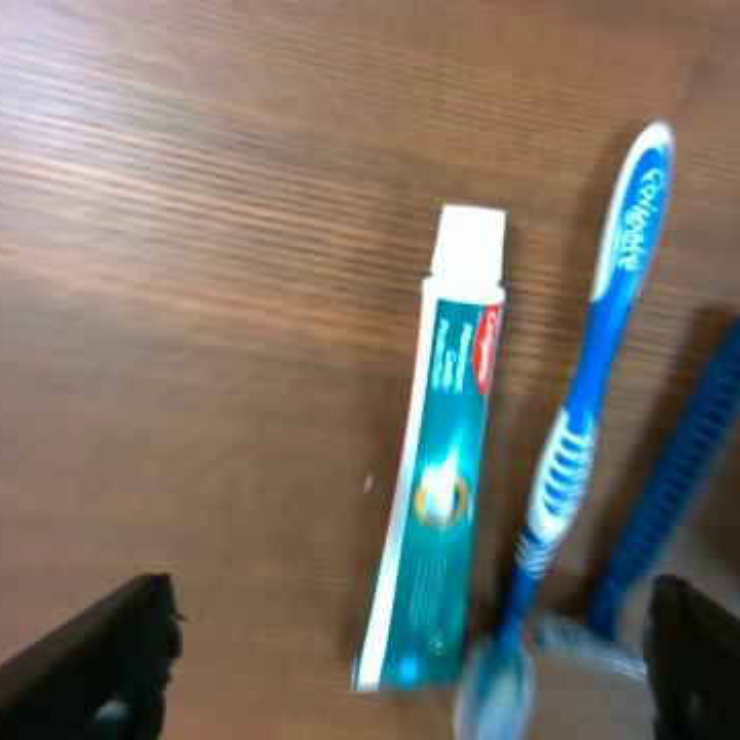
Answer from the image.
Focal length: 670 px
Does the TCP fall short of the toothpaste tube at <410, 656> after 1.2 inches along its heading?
yes
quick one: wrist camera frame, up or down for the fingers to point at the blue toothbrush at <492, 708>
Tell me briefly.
Looks like down.
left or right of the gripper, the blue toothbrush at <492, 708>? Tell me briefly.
That's right.
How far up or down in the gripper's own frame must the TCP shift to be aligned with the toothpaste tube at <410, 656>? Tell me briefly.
Shift 3.4 inches down.
